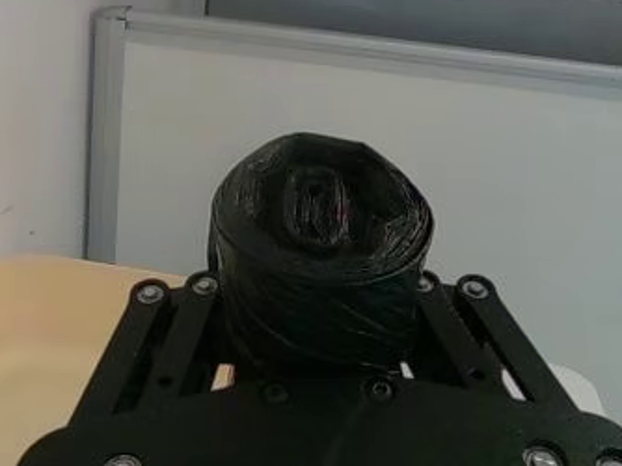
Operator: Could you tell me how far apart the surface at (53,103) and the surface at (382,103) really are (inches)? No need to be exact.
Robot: roughly 13 inches
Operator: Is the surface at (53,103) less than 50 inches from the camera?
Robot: yes
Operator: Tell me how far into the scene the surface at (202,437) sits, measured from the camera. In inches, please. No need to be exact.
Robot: roughly 5 inches
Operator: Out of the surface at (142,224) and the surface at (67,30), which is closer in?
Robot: the surface at (67,30)
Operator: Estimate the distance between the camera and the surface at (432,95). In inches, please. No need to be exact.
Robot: roughly 28 inches
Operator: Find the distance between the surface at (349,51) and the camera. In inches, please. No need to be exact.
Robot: roughly 28 inches
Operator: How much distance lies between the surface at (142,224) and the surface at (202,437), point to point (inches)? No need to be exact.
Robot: roughly 28 inches
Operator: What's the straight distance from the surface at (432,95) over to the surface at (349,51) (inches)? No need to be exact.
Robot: roughly 4 inches
